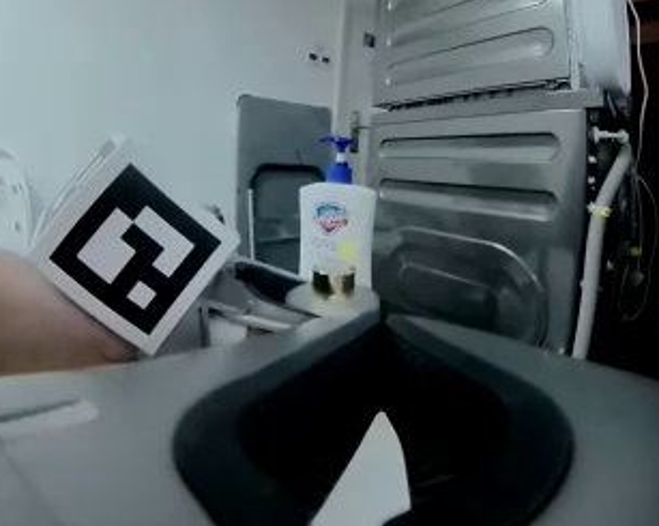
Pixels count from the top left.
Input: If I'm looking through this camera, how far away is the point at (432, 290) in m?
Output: 0.67 m
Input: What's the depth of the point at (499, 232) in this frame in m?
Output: 0.51 m
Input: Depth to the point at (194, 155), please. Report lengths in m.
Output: 1.78 m
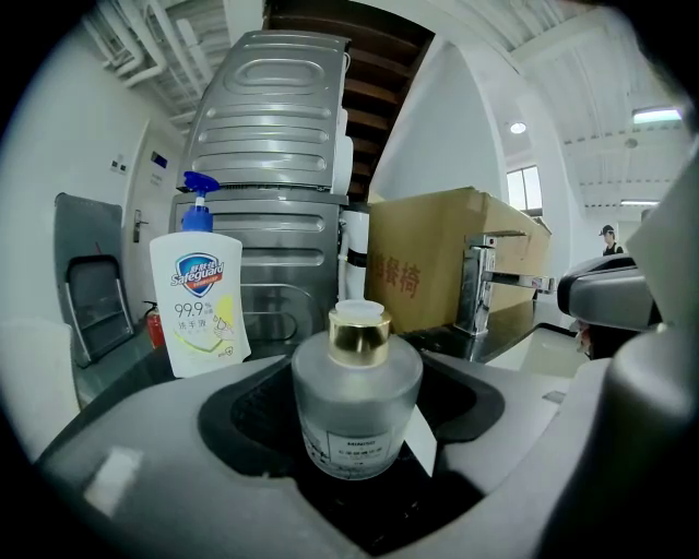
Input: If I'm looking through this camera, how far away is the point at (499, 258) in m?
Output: 0.30 m
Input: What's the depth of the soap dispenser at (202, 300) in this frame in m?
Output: 0.12 m
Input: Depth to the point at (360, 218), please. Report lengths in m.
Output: 1.11 m
